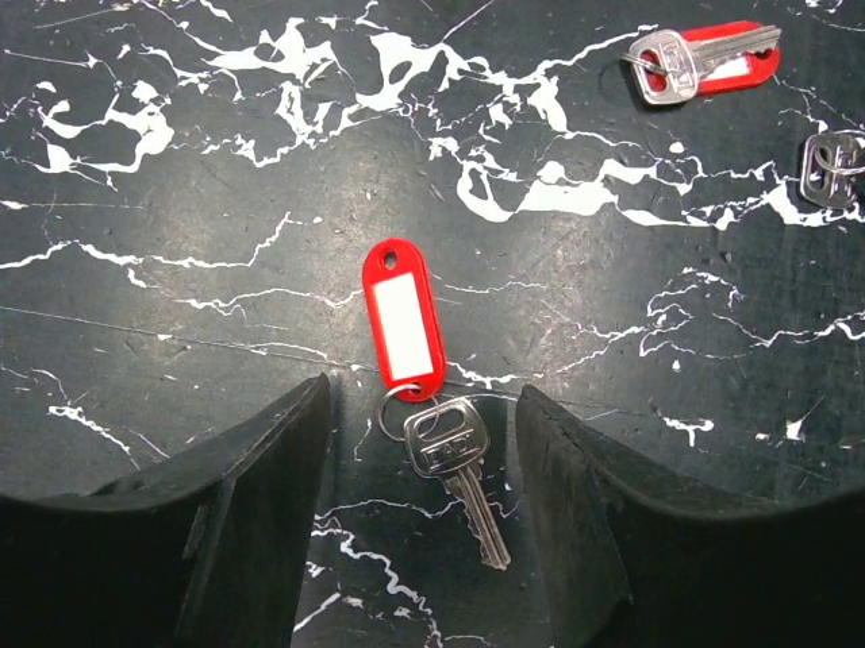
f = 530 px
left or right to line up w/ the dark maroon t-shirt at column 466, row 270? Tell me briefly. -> I can't see the dark maroon t-shirt here.
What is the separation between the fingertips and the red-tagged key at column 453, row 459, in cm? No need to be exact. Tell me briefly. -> The red-tagged key at column 453, row 459 sits 3 centimetres from the gripper's fingertips.
